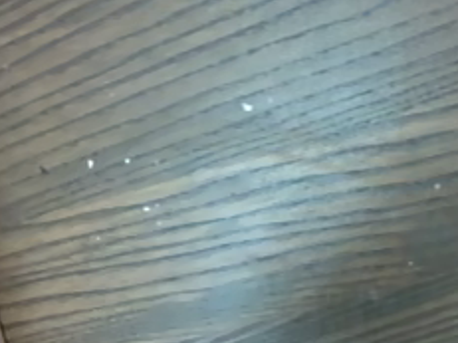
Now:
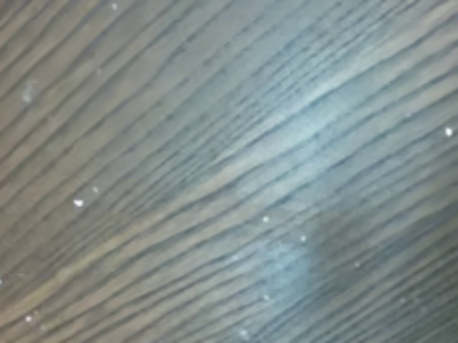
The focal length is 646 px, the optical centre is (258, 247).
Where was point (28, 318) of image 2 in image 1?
[146, 208]
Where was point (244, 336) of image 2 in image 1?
[374, 295]
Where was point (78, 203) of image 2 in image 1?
[246, 107]
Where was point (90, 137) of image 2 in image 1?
[284, 45]
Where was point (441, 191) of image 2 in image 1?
out of view
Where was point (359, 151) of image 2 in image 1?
out of view
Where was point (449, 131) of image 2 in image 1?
out of view
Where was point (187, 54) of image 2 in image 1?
out of view
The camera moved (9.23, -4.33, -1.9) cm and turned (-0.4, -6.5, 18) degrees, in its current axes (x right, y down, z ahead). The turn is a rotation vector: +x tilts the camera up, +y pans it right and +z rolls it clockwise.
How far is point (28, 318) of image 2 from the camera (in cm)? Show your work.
Same point in image 1: (146, 208)
Lens distortion: small
With the camera's turn undone = (146, 208) rotated by (0.4, 6.5, -18) degrees = (212, 229)
Parallax in x = 212 - 28 = 184 px
Pixels from centre = 212 - 258 = -46 px
Depth = (focal length * move right - pixels from centre * move ahead) / parallax = (646 * 9.23 - (-46) * (-1.9)) / 184 = (5962.58 - 87.4) / 184 = 5875.18 / 184 = 31.9 cm
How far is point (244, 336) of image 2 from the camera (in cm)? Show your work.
Same point in image 1: (374, 295)
Lens distortion: small
With the camera's turn undone = (374, 295) rotated by (0.4, 6.5, -18) degrees = (459, 241)
Parallax in x = 459 - 244 = 215 px
Pixels from centre = 459 - 258 = 201 px
Depth = (focal length * move right - pixels from centre * move ahead) / parallax = (646 * 9.23 - 201 * (-1.9)) / 215 = (5962.58 - (-381.9)) / 215 = 6344.48 / 215 = 29.5 cm
